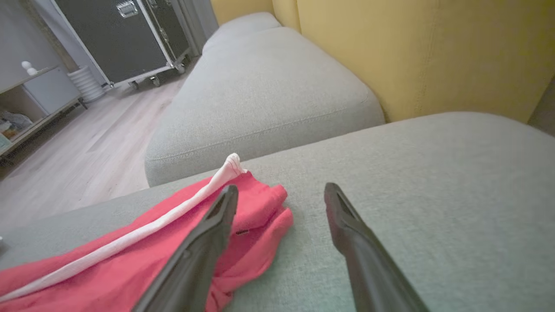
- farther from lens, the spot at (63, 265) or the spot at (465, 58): spot at (465, 58)
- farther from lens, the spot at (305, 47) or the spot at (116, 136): spot at (116, 136)
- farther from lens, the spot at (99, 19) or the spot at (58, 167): spot at (99, 19)
